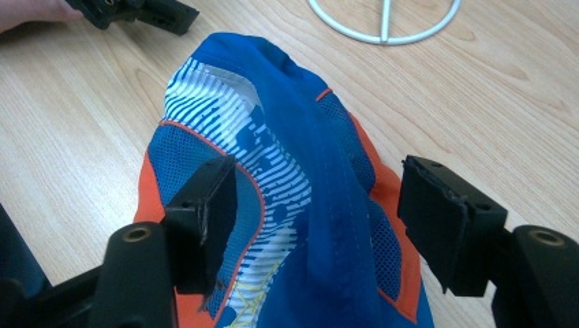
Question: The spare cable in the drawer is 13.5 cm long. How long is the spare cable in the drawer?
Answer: The spare cable is 13.5 cm long.

Question: Check which of pixel <73, 52> and pixel <377, 261> is farther from the camera.
Answer: Pixel <73, 52>.

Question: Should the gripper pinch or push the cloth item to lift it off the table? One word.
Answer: Pinch

Question: is pixel <142, 37> further away than 10 centimetres from cam
Answer yes or no.
Answer: Yes.

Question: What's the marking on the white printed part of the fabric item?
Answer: Blue and white stripes

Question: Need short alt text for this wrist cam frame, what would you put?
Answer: Gripper over colourful fabric on table

